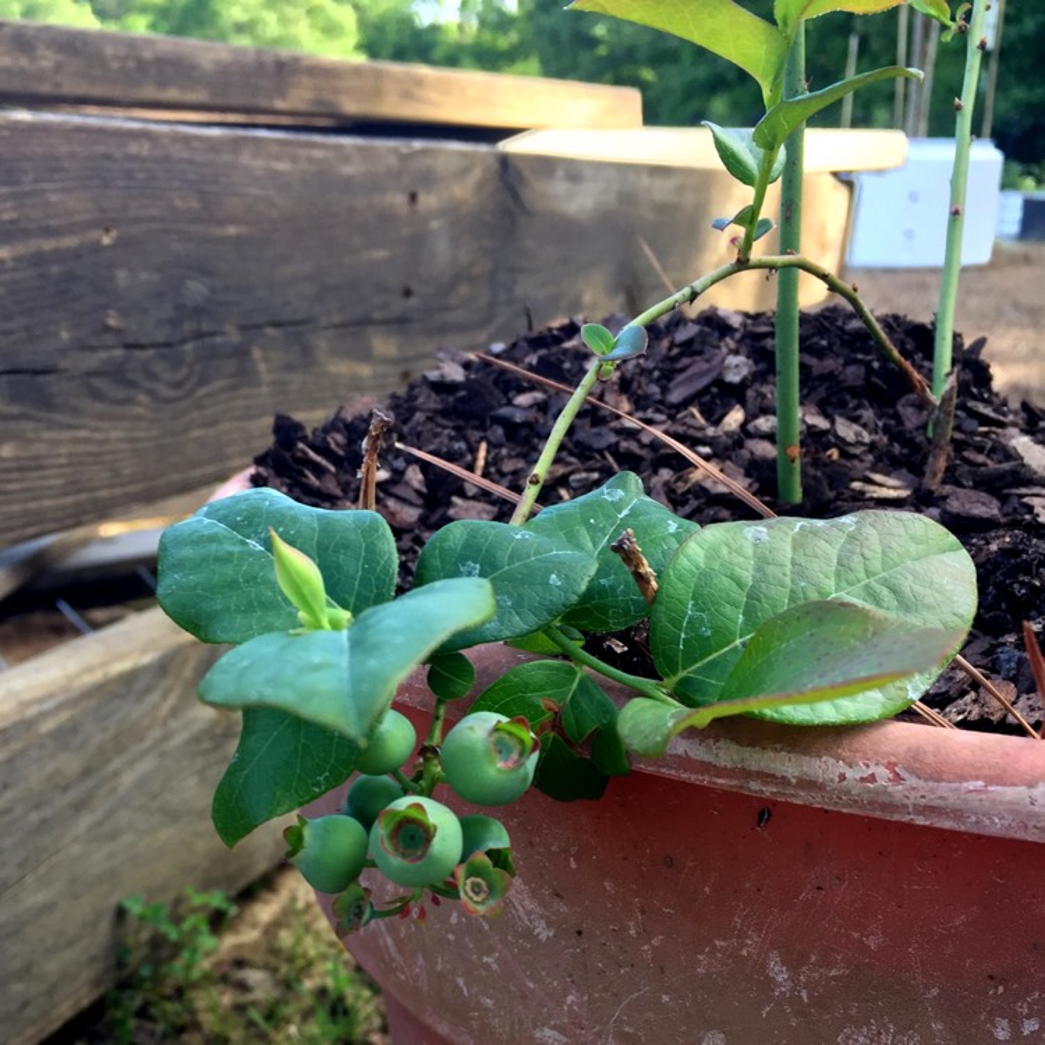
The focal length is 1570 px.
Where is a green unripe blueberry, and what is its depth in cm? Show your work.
Position in the image: (489, 758)
Opposite edges: (442, 760), (537, 757)
Size in the image = √((537 - 442)² + (760 - 757)²) = 95 px
Real size ≈ 1.2 cm
Depth = focal length · real size / size in the image = 1570 · 1.2 / 95 = 19.8 cm
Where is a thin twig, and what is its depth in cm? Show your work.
Position in the image: (645, 428)
Opposite edges: (478, 353), (773, 512)
Size in the image = √((773 - 478)² + (512 - 353)²) = 335 px
Real size ≈ 6.0 cm
Depth = focal length · real size / size in the image = 1570 · 6.0 / 335 = 28.1 cm
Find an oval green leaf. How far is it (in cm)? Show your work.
Position in the image: (797, 576)
Opposite edges: (652, 617), (973, 567)
Size in the image = √((973 - 652)² + (617 - 567)²) = 325 px
Real size ≈ 4.5 cm
Depth = focal length · real size / size in the image = 1570 · 4.5 / 325 = 21.7 cm
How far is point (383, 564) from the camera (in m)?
0.209
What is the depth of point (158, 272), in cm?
42.4
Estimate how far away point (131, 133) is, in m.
0.409
